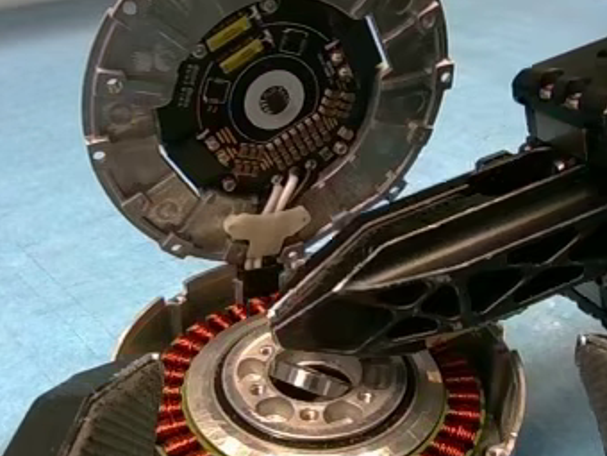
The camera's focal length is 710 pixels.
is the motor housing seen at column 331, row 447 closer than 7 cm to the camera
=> No
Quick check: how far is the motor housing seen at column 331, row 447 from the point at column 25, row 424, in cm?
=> 7.3 cm
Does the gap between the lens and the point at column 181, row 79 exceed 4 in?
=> Yes
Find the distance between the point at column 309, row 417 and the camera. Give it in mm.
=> 146 mm
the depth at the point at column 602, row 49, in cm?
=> 15.6 cm
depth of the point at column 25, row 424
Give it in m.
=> 0.079 m
